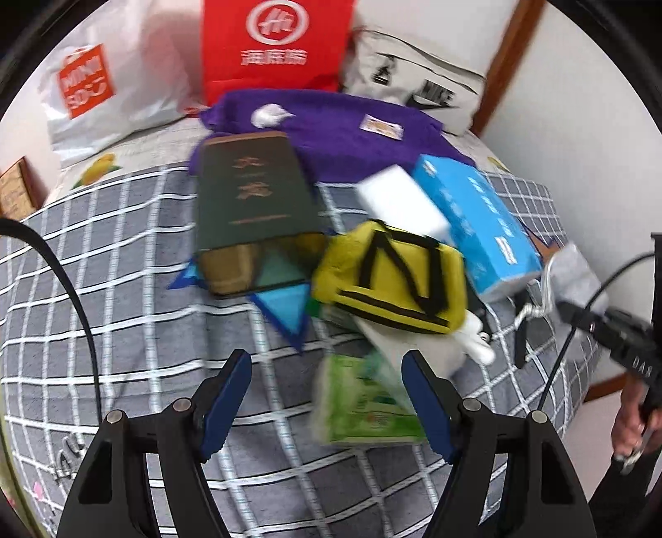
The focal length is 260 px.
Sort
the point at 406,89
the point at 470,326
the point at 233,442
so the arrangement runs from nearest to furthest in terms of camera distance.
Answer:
the point at 233,442, the point at 470,326, the point at 406,89

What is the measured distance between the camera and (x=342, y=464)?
13.5 cm

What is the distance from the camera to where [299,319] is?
17.7cm

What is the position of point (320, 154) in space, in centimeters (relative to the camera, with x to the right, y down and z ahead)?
(-0.5, -12.7, 21.9)

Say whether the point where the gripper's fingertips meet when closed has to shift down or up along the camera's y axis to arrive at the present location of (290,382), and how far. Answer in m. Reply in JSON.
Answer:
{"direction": "down", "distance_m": 0.026}

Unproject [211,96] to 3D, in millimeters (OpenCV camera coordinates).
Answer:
(-190, -315, 299)

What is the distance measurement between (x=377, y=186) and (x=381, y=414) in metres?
0.184

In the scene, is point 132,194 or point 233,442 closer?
point 233,442

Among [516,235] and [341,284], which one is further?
[516,235]

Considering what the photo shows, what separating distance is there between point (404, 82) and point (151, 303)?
490mm

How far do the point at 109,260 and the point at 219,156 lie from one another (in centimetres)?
13.4

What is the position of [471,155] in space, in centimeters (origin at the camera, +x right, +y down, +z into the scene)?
(28.9, -26.4, 39.8)

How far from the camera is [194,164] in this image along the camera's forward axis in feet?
0.642

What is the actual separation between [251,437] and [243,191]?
0.151m

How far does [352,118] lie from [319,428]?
0.418m

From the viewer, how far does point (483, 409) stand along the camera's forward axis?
65 millimetres

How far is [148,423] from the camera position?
0.198 ft

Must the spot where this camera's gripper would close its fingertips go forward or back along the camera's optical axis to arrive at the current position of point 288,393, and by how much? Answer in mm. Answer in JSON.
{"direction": "forward", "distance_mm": 20}

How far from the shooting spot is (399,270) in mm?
165

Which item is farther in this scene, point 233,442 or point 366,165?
point 366,165

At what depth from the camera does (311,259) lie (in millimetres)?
166

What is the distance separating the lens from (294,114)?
31.9cm

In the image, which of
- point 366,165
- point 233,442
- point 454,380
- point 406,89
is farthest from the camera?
point 406,89

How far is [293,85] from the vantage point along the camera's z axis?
315 millimetres

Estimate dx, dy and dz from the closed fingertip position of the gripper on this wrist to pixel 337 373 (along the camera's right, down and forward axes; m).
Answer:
(0.007, 0.014, 0.007)

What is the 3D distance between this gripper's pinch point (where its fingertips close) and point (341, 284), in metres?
0.045

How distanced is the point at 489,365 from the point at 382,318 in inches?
5.02
